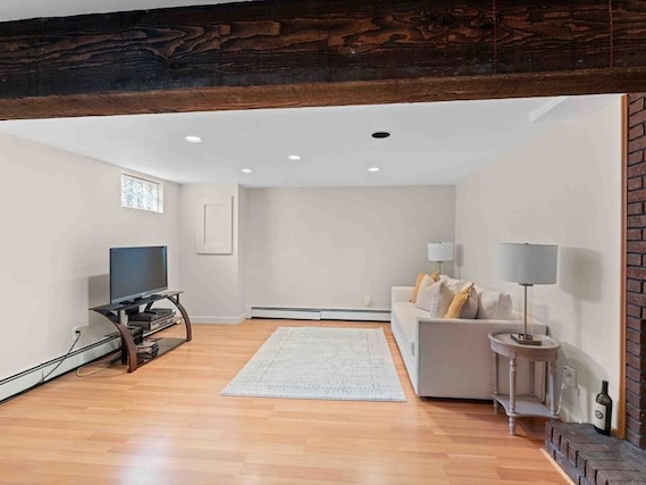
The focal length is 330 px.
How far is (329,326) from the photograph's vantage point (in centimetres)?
496

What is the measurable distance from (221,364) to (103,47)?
10.3 ft

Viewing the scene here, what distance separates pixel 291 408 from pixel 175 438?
2.75ft

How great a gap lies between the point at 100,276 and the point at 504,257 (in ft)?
13.4

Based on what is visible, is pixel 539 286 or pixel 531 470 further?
pixel 539 286

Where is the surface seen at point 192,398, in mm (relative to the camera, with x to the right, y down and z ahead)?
(-1102, 1318, 2807)

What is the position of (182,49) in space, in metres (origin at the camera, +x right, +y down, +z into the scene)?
(-0.46, -0.64, 1.09)

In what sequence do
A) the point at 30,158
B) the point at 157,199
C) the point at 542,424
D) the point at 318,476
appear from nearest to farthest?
the point at 318,476 → the point at 542,424 → the point at 30,158 → the point at 157,199

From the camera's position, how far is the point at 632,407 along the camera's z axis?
1792 mm

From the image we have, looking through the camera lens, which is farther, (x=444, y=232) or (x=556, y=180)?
(x=444, y=232)

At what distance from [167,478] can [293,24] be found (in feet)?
7.67

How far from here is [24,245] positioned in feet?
9.60

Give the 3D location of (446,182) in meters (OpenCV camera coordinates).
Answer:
(1.85, -0.89, 4.86)

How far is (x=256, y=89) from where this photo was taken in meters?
1.07

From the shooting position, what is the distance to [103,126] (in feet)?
8.37

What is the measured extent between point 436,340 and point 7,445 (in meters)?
3.08

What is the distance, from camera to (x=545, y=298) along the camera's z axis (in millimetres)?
2710

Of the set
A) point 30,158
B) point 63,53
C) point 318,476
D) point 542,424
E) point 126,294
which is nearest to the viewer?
point 63,53

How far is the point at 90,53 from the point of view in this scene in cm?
114

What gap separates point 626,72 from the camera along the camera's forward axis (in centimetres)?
94

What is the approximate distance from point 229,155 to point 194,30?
2.32 metres

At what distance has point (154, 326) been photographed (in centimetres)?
397
